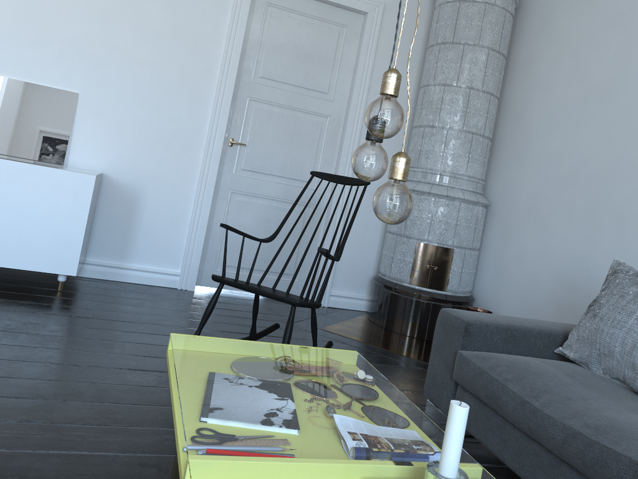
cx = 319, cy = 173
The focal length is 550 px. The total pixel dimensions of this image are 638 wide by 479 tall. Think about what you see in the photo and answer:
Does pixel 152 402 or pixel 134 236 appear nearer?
pixel 152 402

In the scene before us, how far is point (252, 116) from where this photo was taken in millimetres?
4181

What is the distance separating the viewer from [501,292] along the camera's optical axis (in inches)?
152

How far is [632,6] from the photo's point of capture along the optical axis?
3.23 metres

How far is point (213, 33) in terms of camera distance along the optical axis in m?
4.03

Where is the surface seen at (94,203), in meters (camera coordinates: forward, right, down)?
(5.50, -2.25, 0.29)

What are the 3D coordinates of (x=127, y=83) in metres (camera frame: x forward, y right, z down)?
(3.86, -1.35, -0.64)

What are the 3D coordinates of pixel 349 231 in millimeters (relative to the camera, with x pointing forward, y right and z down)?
(2927, 161, 304)

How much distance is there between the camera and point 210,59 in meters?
4.03

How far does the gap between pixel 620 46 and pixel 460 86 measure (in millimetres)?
1056

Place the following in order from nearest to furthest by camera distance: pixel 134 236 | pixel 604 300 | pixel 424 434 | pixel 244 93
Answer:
pixel 604 300 < pixel 134 236 < pixel 244 93 < pixel 424 434

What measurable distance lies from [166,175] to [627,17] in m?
3.15

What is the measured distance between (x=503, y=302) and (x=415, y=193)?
96 centimetres

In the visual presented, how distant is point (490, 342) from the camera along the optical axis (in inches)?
90.3

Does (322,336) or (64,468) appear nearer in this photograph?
(64,468)

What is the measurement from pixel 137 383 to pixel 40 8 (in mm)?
2701

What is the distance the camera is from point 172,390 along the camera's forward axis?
4.35 ft

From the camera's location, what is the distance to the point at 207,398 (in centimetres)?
880

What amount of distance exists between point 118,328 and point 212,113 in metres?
1.73

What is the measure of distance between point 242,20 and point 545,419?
327 cm

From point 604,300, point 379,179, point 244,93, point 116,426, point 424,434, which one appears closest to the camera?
point 116,426

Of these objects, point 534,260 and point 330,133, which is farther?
point 330,133

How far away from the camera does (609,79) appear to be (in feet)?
10.8
